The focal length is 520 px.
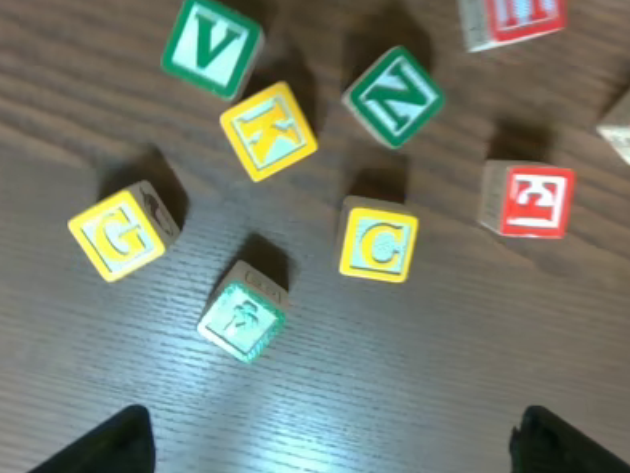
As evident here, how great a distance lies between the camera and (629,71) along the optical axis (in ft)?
0.780

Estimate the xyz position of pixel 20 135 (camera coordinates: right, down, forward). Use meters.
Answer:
(-0.131, -0.045, 0.236)

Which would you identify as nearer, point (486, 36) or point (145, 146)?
point (486, 36)

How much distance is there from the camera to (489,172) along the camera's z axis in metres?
0.237

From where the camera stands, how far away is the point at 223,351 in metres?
0.263

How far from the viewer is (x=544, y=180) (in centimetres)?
21.8

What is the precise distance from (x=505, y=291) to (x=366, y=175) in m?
0.093

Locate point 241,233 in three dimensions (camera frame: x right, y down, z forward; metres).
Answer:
(-0.035, -0.001, 0.249)

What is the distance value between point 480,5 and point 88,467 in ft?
0.683

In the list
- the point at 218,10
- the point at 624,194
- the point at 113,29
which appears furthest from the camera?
the point at 624,194

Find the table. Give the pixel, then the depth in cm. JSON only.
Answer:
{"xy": [7, 382], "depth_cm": 26.3}

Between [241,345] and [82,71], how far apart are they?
0.453 feet

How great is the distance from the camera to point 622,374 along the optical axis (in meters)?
0.274

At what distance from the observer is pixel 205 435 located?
273 millimetres

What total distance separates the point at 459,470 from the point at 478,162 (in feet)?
0.558

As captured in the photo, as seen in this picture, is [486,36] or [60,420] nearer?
[486,36]

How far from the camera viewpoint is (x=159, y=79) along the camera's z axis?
0.233m

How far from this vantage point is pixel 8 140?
23.6 centimetres
